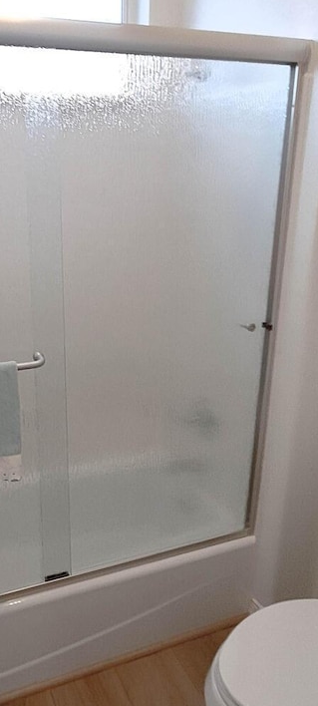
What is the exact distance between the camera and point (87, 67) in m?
1.40

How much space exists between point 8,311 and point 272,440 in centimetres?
81

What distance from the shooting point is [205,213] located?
1752 millimetres

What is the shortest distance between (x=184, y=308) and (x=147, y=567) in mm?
741

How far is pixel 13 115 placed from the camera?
4.44 feet

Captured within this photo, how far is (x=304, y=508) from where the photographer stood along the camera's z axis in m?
1.80

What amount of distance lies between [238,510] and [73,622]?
591 millimetres

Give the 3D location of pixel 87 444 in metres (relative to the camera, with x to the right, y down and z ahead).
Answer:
(-0.21, 0.26, 1.75)

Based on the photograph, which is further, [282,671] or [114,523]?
[114,523]

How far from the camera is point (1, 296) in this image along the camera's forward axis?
1504 mm

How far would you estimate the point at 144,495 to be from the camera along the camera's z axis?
1842 millimetres

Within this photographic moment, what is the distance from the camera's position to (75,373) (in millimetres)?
1655

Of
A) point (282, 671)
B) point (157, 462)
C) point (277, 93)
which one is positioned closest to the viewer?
point (282, 671)

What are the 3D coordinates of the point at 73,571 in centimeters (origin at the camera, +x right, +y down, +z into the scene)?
(-23, 59, 166)

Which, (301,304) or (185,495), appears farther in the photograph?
(185,495)

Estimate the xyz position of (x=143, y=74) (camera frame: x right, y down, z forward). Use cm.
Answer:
(-4, -65, 149)

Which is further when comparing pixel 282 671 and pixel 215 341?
pixel 215 341

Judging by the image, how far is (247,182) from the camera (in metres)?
1.69

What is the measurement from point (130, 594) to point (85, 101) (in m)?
1.28

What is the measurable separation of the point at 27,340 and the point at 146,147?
57cm

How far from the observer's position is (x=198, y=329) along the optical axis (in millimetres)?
1829

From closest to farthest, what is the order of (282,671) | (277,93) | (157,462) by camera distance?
(282,671) < (277,93) < (157,462)

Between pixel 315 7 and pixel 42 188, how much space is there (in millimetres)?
725
